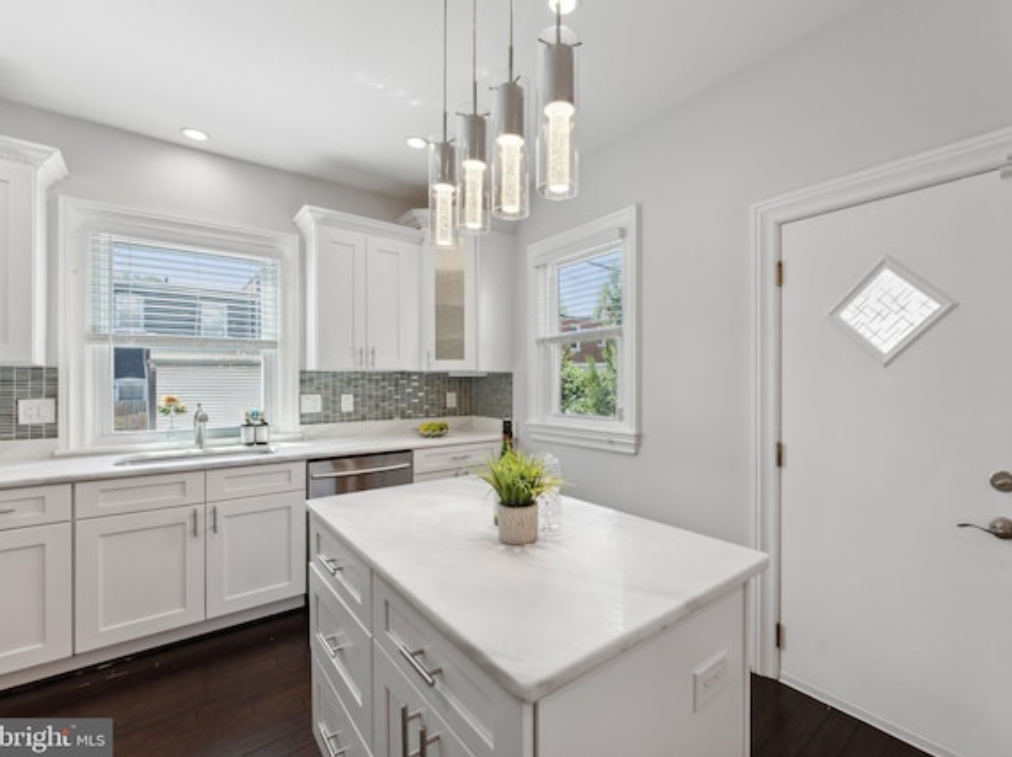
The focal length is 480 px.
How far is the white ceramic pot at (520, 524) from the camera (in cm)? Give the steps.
Edges: (517, 506), (517, 546)
True size: about 10.6 cm
Size in the image = 546 - 506 = 40 px
Distance = focal length * true size / size in the image = 480 * 10.6 / 40 = 127.2 cm
